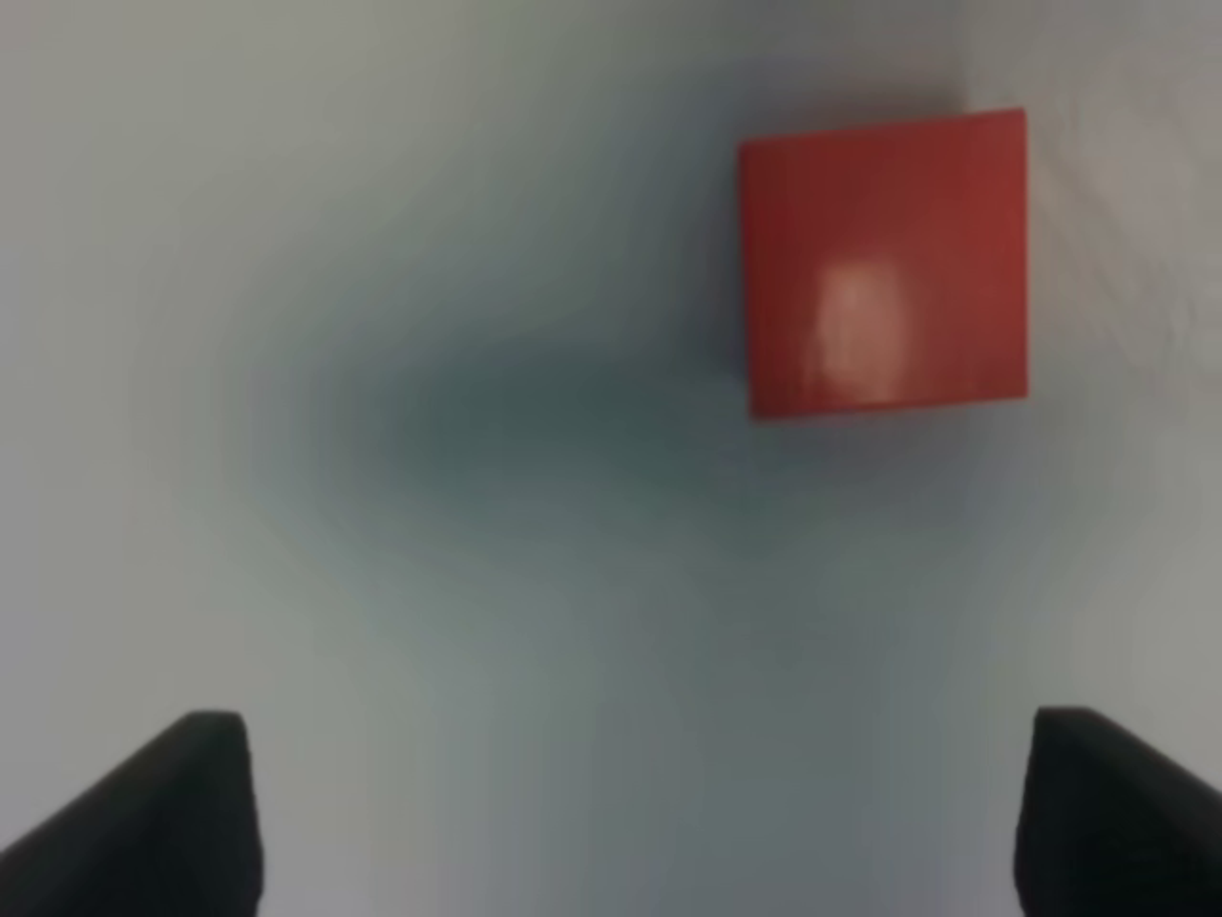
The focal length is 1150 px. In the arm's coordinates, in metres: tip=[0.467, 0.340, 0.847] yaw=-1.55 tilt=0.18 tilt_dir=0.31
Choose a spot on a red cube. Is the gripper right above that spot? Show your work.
Red cube: at (883, 264)
Where the gripper would land: (663, 501)
Error right in the picture ≈ 0.033 m
Error up in the picture ≈ 0.047 m
Picture right, in the arm's axes = (cos(yaw), sin(yaw)) = (cos(-1.55), sin(-1.55)) = (0.021, -1.000)
Picture up, in the arm's axes = (-sin(yaw), cos(yaw)) = (1.000, 0.021)
Move = error right × picture right + error up × picture up = 0.033 × (0.021, -1.000) + 0.047 × (1.000, 0.021) = (0.048, -0.032) m
Goal = tip + move = (0.467, 0.340) + (0.048, -0.032) = (0.515, 0.308) m
Length of the move = √(0.048² + (-0.032)²) = 0.058 m
Lined up (within 0.02 m)? 0.058 ≥ 0.02, so no
